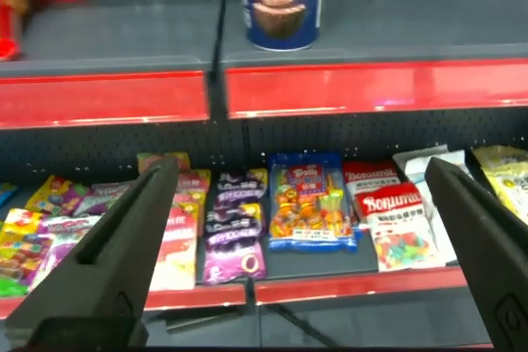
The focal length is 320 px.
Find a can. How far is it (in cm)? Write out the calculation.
Location: (282, 20)
Opposite edges: (246, 25), (319, 25)
Size in the image = 319 - 246 = 73 px
Real size ~ 6.0 cm
Distance = focal length * real size / size in the image = 320 * 6.0 / 73 = 26.3 cm
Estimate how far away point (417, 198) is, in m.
0.616
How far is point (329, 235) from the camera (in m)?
0.584
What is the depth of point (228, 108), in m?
0.268
